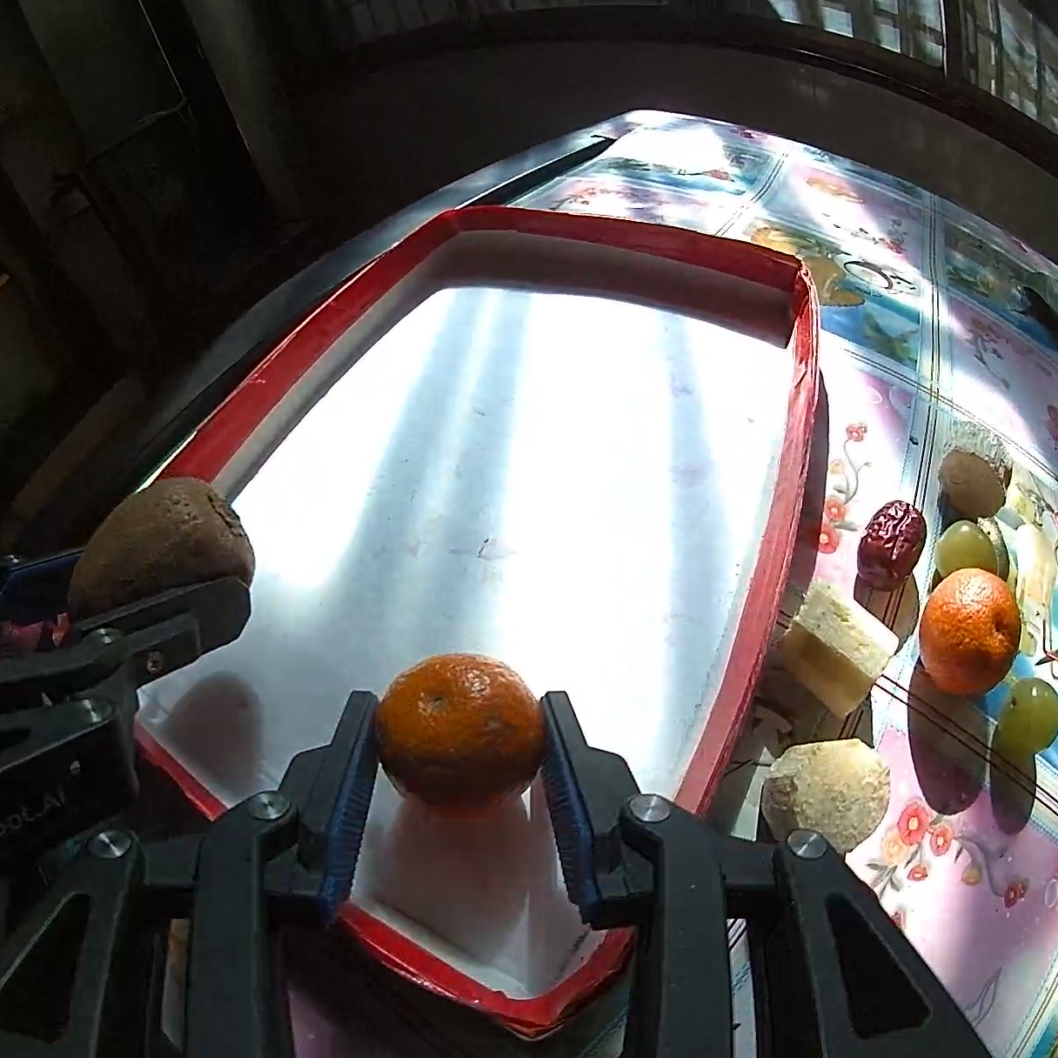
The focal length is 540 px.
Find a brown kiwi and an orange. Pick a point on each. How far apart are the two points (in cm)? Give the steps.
Brown kiwi: at (168, 536), depth: about 12.2 cm
Orange: at (458, 724), depth: about 10.0 cm
Offset across the image: about 8.3 cm
Depth offset = 12.2 - 10.0 = 2.2 cm
Total distance = sqrt(offset across the image^2 + depth offset^2) = sqrt(8.3^2 + 2.2^2) = 8.6 cm
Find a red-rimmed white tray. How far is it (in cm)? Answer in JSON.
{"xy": [536, 441], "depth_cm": 18.4}
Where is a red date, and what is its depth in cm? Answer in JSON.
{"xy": [893, 536], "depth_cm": 11.8}
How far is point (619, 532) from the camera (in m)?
0.158
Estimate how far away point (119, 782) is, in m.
0.071
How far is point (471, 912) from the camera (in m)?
0.113
